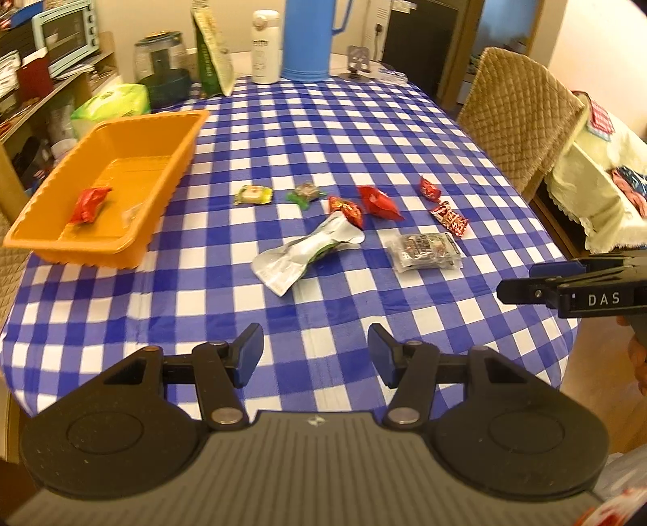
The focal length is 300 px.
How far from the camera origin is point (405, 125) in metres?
0.542

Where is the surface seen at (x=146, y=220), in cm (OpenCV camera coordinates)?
(-17.2, -3.6, 27.1)

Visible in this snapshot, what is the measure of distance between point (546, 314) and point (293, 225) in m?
0.332

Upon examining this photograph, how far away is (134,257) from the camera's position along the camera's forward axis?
0.875 ft

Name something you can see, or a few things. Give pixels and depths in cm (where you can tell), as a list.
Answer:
- green candy (306, 193): 35.6 cm
- small pale wrapper (132, 211)
- clear pack (427, 251)
- yellow candy (253, 195): 35.0 cm
- orange tray (178, 156): 30.3 cm
- red packet (89, 204): 30.2 cm

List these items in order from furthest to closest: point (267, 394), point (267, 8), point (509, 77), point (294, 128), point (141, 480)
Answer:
1. point (267, 8)
2. point (509, 77)
3. point (294, 128)
4. point (267, 394)
5. point (141, 480)

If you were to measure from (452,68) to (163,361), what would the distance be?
3.131 metres

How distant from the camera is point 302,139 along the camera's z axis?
0.459m

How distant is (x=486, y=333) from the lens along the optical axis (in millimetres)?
271

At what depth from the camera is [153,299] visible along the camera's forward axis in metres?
0.262

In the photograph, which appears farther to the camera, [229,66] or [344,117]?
[229,66]

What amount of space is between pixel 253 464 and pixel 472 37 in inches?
124.10

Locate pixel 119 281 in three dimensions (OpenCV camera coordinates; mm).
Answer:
(-206, 27, 269)

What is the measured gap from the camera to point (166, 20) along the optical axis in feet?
3.023

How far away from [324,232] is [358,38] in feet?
4.429

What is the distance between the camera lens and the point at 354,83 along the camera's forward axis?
2.216 feet

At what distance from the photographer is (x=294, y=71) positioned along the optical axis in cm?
64.0

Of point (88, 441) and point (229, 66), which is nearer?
point (88, 441)
